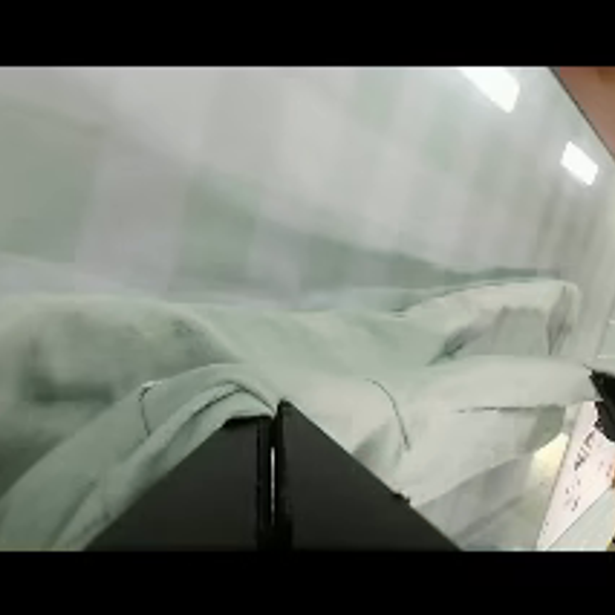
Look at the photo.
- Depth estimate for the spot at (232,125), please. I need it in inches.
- 9.5 in
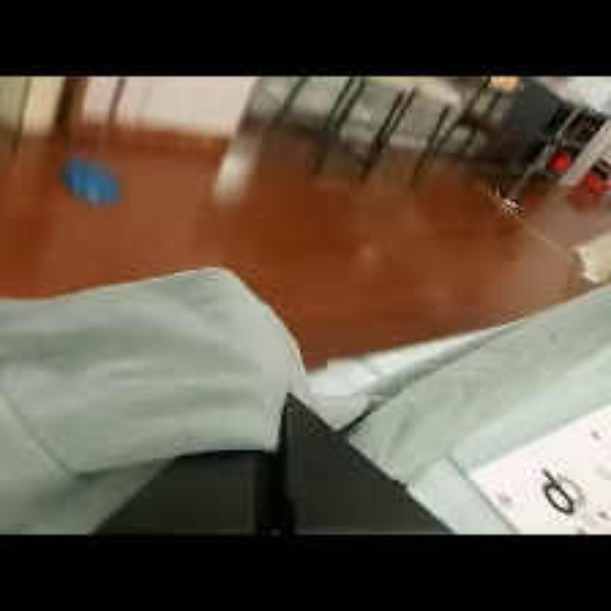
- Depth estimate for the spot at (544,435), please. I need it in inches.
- 51.6 in
